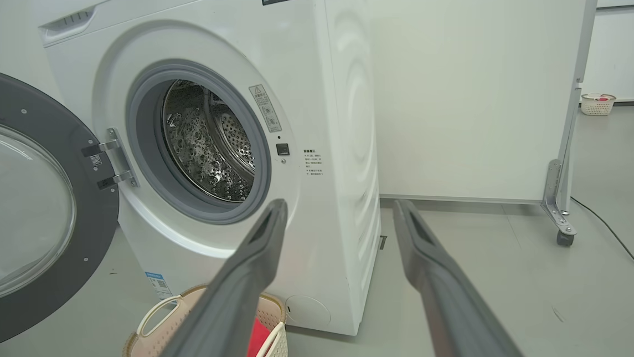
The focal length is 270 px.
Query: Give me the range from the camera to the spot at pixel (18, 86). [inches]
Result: 18.8 inches
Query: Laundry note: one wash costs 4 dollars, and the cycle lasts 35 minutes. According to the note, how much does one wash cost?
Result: 4 dollars
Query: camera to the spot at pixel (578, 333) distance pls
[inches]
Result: 22.1 inches
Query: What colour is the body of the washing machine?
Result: White
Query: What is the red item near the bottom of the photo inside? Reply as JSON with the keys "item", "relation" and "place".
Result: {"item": "red item", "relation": "in", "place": "basket"}
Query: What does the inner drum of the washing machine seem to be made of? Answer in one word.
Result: Metal
